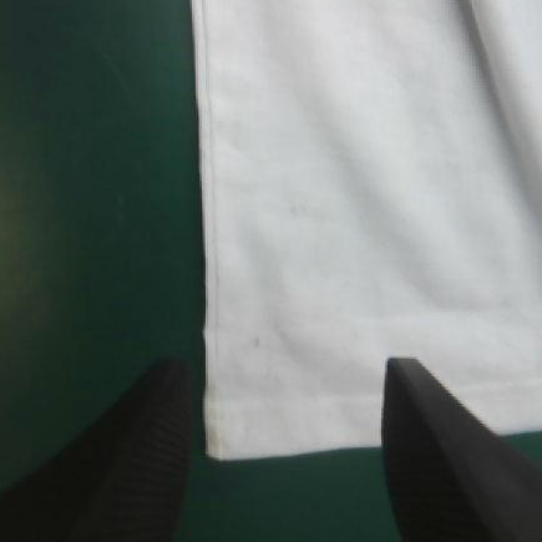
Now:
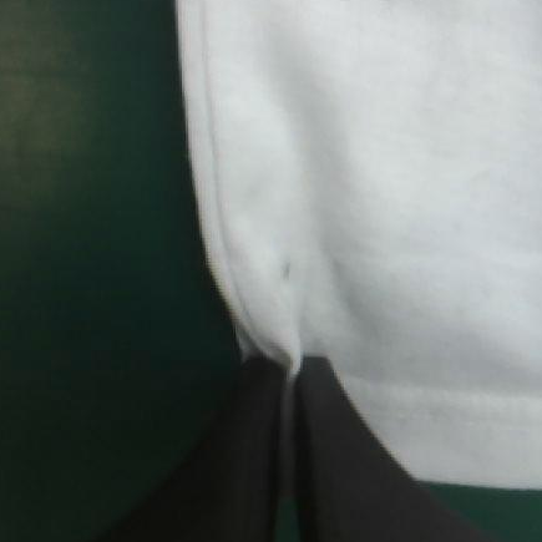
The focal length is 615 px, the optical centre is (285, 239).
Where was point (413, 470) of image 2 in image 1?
[325, 440]
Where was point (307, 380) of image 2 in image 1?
on the gripper
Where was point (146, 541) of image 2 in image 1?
on the gripper
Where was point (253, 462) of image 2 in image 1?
on the gripper
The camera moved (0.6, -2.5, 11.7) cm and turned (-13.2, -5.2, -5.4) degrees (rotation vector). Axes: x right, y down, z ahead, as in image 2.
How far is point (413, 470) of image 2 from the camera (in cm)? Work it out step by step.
Same point in image 1: (325, 440)
Lens distortion: small
Corrected for the turn = (325, 440) rotated by (13.2, 5.2, 5.4) degrees = (367, 298)
Parallax in y = 298 - 470 = -172 px
Pixels from centre = 298 - 239 = 59 px
Depth = (focal length · move down - pixels from centre · move ahead) / parallax = (615 · (-2.5) - 59 · 11.7) / (-172) = (-1537.5 - 690.3) / (-172) = -2227.8 / (-172) = 13.0 cm
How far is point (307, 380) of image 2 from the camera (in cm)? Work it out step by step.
Same point in image 1: it moves with the camera, so can't triangulate
Estimated depth ≈ 10.4 cm
